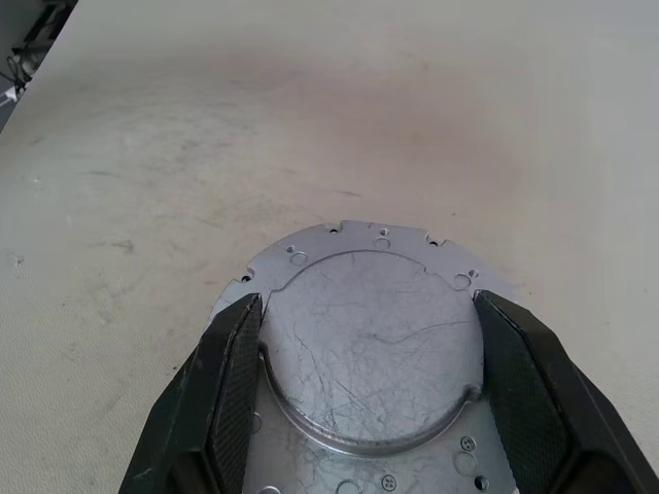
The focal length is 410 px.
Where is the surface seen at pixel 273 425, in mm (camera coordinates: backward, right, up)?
(-88, -11, -39)

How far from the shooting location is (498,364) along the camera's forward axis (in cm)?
8.9

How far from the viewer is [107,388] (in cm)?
12.4

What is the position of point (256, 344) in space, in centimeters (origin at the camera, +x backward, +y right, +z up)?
(-9.7, -1.6, -2.3)

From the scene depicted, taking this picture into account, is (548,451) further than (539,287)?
No

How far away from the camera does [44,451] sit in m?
0.113

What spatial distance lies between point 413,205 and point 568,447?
0.386 feet

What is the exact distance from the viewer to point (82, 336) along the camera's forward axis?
0.136 m

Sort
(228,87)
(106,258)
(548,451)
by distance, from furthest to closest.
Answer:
(228,87) → (106,258) → (548,451)

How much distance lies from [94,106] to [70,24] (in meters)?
0.109

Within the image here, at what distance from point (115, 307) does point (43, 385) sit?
0.031 meters

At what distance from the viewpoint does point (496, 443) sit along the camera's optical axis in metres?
0.086

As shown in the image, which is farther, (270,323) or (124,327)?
(124,327)

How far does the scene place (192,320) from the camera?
0.455 feet

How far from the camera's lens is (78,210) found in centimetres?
17.3

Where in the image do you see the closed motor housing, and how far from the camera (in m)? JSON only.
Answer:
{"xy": [360, 339], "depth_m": 0.096}

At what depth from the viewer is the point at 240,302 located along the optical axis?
0.328 feet

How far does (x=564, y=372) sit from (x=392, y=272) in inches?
1.88
